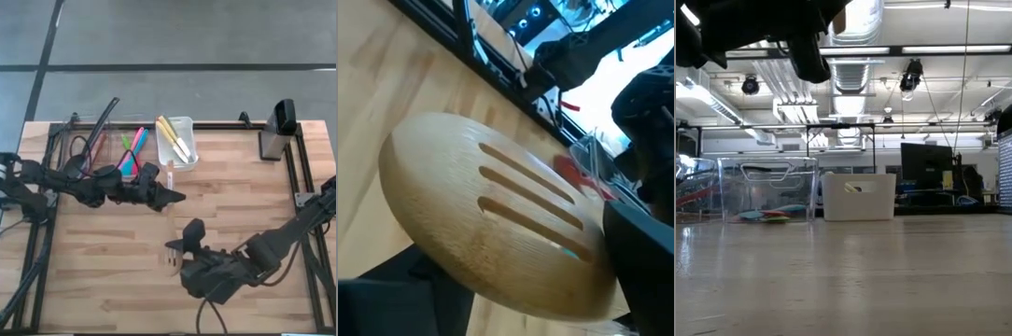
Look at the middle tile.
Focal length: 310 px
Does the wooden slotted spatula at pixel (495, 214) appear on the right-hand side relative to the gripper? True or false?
False.

